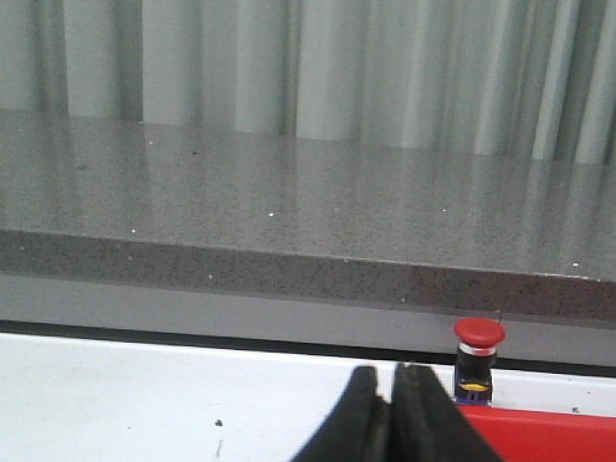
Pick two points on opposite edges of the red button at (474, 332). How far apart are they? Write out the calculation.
True span ~ 3.6 cm
Edge pixels: (456, 332), (504, 332)
Apparent span = 504 - 456 = 48 px
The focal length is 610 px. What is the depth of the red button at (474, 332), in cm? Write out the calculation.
Distance from the camera = focal length * true span / apparent span = 610 * 3.6 / 48 = 45.8 cm
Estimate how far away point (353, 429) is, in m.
0.094
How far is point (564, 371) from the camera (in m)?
0.572
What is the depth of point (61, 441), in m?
0.415
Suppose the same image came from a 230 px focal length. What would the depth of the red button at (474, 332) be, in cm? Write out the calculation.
Distance from the camera = focal length * true span / apparent span = 230 * 3.6 / 48 = 17.2 cm
